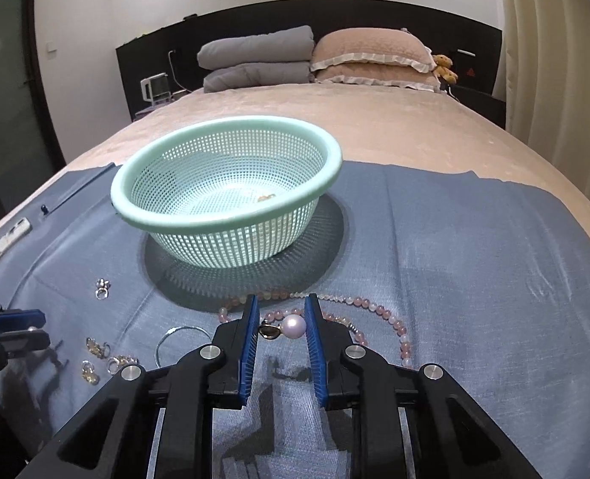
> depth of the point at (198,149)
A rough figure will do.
287 mm or so.
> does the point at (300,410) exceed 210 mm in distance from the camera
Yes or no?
no
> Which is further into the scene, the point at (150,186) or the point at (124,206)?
The point at (150,186) is further.
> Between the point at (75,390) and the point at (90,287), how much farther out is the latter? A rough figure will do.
77 mm more distance.
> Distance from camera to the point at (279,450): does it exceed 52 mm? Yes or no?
yes
